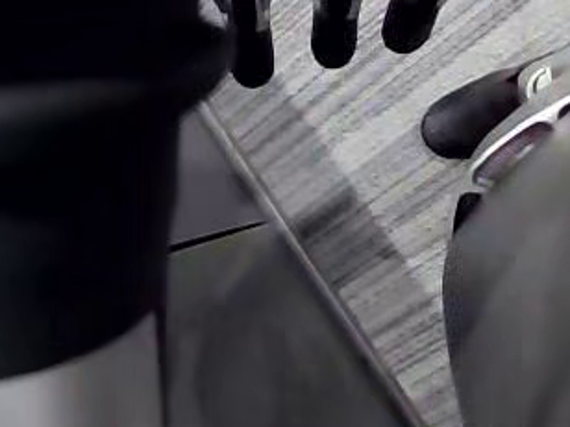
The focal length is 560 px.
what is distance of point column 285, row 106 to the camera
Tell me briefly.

Measured from the camera, point column 285, row 106 is 0.679 m away.

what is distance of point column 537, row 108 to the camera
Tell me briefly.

Measured from the camera, point column 537, row 108 is 0.239 m away.

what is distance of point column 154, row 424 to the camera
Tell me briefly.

Measured from the camera, point column 154, row 424 is 0.069 m away.

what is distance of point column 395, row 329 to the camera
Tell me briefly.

Measured from the camera, point column 395, row 329 is 0.656 m away.

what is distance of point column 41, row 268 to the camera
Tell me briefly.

Measured from the camera, point column 41, row 268 is 0.054 m away.

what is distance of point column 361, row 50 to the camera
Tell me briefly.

Measured from the camera, point column 361, row 50 is 0.639 m away.

